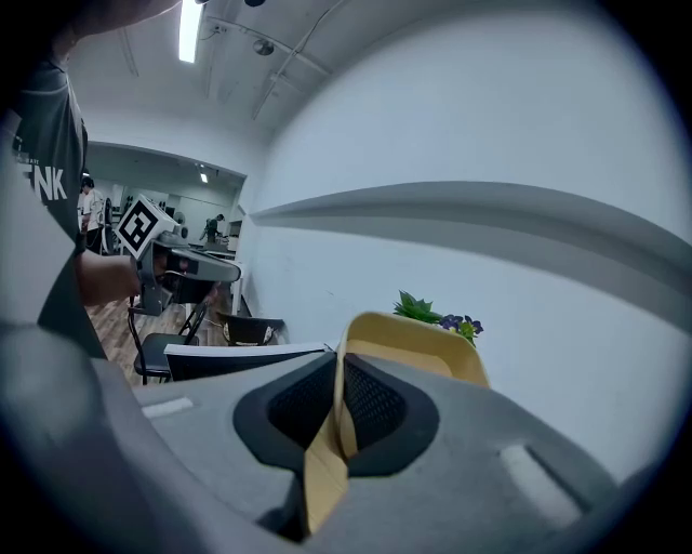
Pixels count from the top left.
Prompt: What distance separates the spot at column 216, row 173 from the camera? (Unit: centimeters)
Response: The depth is 344.4 cm.

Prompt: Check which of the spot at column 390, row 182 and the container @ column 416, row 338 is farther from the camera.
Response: I'd go with the spot at column 390, row 182.

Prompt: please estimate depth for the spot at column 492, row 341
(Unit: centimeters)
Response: It's 36.9 cm away.

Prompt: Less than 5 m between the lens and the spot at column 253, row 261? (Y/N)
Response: Y

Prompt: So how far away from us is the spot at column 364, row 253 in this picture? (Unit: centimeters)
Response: The spot at column 364, row 253 sits about 76.2 cm away.

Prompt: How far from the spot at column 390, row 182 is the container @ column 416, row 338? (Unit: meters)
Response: Best guess: 0.511 m.

